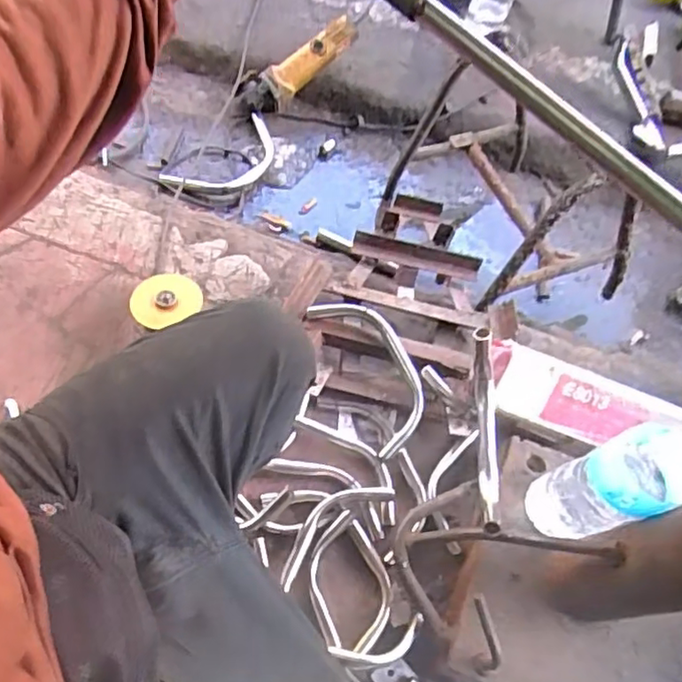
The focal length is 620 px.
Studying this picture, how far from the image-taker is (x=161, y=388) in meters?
0.517

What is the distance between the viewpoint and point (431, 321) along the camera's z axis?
939mm

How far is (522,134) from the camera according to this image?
1.341 m

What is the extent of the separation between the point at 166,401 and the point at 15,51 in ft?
0.924

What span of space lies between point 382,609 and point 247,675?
0.251 meters

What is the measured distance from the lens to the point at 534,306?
1235mm

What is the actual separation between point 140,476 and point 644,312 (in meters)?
1.038

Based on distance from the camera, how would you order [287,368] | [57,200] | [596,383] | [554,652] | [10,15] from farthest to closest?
1. [57,200]
2. [596,383]
3. [554,652]
4. [287,368]
5. [10,15]

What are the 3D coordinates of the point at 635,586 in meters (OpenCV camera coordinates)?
(0.270, 0.237, 0.626)

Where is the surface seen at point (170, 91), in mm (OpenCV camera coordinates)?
(-373, -522, 1316)

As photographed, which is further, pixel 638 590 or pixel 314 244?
pixel 314 244

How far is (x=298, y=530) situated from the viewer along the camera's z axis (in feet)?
2.487

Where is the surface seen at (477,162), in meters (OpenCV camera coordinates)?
(0.229, -0.314, 1.215)

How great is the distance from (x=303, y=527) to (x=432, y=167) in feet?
2.626

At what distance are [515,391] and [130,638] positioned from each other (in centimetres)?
57.7

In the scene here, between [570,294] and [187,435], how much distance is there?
2.975 feet

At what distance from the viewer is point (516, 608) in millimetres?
721

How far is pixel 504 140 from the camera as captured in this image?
1337 millimetres

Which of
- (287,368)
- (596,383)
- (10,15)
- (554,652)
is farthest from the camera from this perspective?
(596,383)

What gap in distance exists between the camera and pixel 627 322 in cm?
123.6

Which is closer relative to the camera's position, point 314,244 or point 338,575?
point 338,575

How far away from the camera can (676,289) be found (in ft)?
4.216

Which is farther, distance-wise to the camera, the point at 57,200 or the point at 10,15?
the point at 57,200
